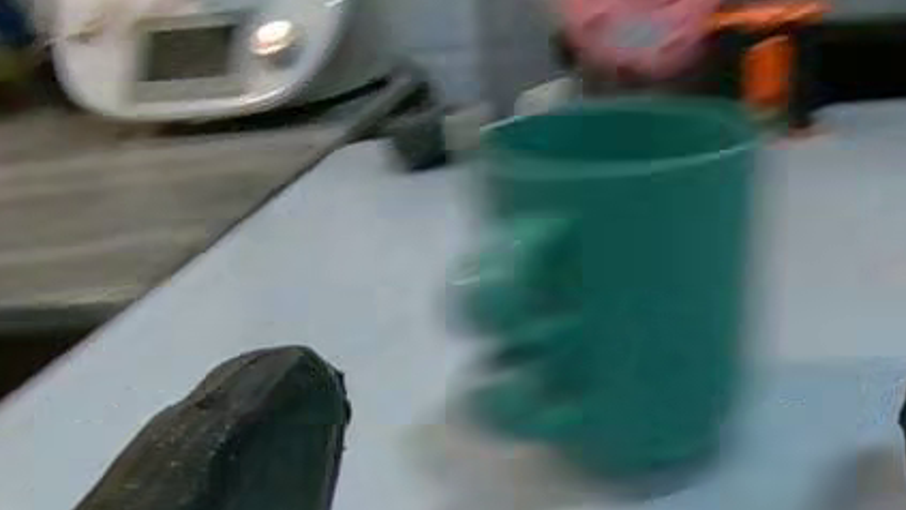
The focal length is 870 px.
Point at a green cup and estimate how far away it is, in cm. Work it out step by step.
Position in the image: (605, 283)
Edge pixels: (466, 274), (744, 294)
Apparent span = √((744 − 466)² + (294 − 274)²) = 279 px
Physical span ≈ 7.0 cm
Depth = focal length × physical span ÷ apparent span = 870 × 7.0 ÷ 279 = 21.8 cm
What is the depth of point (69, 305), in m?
0.423
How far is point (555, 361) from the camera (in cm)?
21.0
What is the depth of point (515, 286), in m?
0.196
